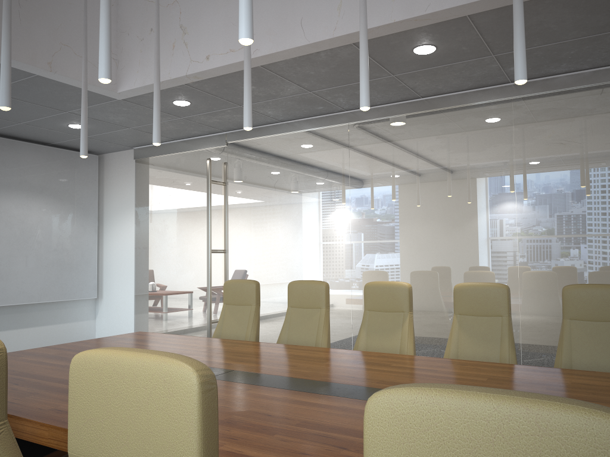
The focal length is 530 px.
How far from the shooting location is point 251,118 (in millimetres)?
4113

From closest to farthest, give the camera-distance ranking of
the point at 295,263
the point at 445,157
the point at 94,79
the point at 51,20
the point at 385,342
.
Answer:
the point at 385,342, the point at 51,20, the point at 94,79, the point at 445,157, the point at 295,263

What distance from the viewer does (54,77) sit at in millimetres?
5377

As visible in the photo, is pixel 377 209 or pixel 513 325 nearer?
pixel 513 325

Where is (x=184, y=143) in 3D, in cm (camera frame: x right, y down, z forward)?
(-189, -133, 828)

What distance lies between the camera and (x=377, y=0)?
4299mm

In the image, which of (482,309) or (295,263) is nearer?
(482,309)

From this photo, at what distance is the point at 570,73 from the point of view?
17.9 ft

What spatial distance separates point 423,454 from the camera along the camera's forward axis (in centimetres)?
84

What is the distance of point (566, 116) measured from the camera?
5.51m

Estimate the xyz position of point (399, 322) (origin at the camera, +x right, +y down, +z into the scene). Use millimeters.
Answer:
(799, 799, 4472)

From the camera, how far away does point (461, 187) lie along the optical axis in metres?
6.04

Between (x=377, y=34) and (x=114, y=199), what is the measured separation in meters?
6.23

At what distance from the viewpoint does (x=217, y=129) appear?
302 inches

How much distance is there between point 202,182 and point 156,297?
6.65 ft

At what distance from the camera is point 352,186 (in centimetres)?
676

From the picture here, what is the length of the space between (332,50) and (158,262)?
502 centimetres

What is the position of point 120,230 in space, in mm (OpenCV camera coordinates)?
(-3153, 36, 9035)

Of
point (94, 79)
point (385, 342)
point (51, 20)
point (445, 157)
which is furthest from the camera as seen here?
point (445, 157)

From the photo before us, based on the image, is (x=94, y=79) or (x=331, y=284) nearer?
(x=94, y=79)

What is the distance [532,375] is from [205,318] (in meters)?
5.57

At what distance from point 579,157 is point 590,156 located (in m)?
0.10

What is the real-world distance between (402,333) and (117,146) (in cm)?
623
